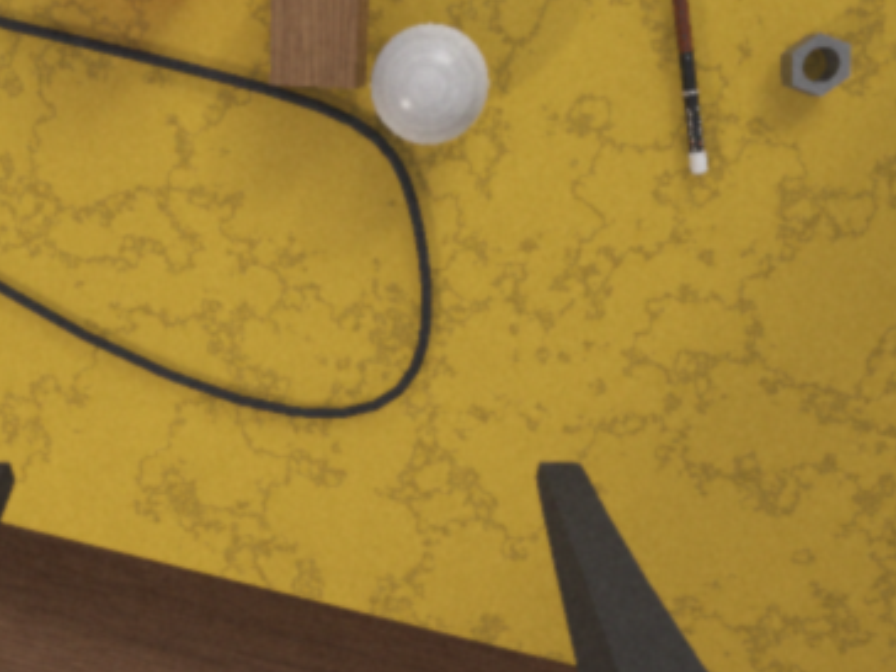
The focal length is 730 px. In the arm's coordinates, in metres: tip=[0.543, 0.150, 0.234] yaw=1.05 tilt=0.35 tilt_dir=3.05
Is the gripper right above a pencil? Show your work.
Pencil: at (688, 70)
Where the gripper would land: (401, 194)
Error right in the picture: about 0.140 m
Error up in the picture: about 0.069 m
Picture right, in the arm's axes = (cos(yaw), sin(yaw)) = (cos(1.05), sin(1.05)) = (0.498, 0.867)
Picture up, in the arm's axes = (-sin(yaw), cos(yaw)) = (-0.867, 0.498)
Move = error right * picture right + error up * picture up = 0.140 * (0.498, 0.867) + 0.069 * (-0.867, 0.498) = (0.010, 0.156) m
Target = tip + move = (0.543, 0.150) + (0.010, 0.156) = (0.553, 0.306) m
Length of the move = sqrt(0.010^2 + 0.156^2) = 0.156 m
Lined up (within 0.02 m)? 0.156 >= 0.02, so no
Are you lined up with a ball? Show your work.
Ball: at (429, 84)
Where the gripper would land: (401, 194)
Error right in the picture: about 0.015 m
Error up in the picture: about 0.060 m
Picture right, in the arm's axes = (cos(yaw), sin(yaw)) = (cos(1.05), sin(1.05)) = (0.498, 0.867)
Picture up, in the arm's axes = (-sin(yaw), cos(yaw)) = (-0.867, 0.498)
Move = error right * picture right + error up * picture up = 0.015 * (0.498, 0.867) + 0.060 * (-0.867, 0.498) = (-0.045, 0.043) m
Target = tip + move = (0.543, 0.150) + (-0.045, 0.043) = (0.498, 0.193) m
Length of the move = sqrt((-0.045)^2 + 0.043^2) = 0.062 m
Lined up (within 0.02 m)? 0.062 >= 0.02, so no
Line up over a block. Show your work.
Block: at (318, 13)
Where the gripper would land: (401, 194)
Error right in the picture: about -0.038 m
Error up in the picture: about 0.090 m
Picture right, in the arm's axes = (cos(yaw), sin(yaw)) = (cos(1.05), sin(1.05)) = (0.498, 0.867)
Picture up, in the arm's axes = (-sin(yaw), cos(yaw)) = (-0.867, 0.498)
Move = error right * picture right + error up * picture up = -0.038 * (0.498, 0.867) + 0.090 * (-0.867, 0.498) = (-0.097, 0.012) m
Target = tip + move = (0.543, 0.150) + (-0.097, 0.012) = (0.446, 0.162) m
Length of the move = sqrt((-0.097)^2 + 0.012^2) = 0.098 m
Lined up before moving (within 0.02 m)? 0.098 >= 0.02, so no
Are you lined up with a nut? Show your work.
Nut: at (830, 72)
Where the gripper would land: (401, 194)
Error right in the picture: about 0.207 m
Error up in the picture: about 0.069 m
Picture right, in the arm's axes = (cos(yaw), sin(yaw)) = (cos(1.05), sin(1.05)) = (0.498, 0.867)
Picture up, in the arm's axes = (-sin(yaw), cos(yaw)) = (-0.867, 0.498)
Move = error right * picture right + error up * picture up = 0.207 * (0.498, 0.867) + 0.069 * (-0.867, 0.498) = (0.043, 0.214) m
Target = tip + move = (0.543, 0.150) + (0.043, 0.214) = (0.586, 0.364) m
Length of the move = sqrt(0.043^2 + 0.214^2) = 0.218 m
Lined up (within 0.02 m)? 0.218 >= 0.02, so no
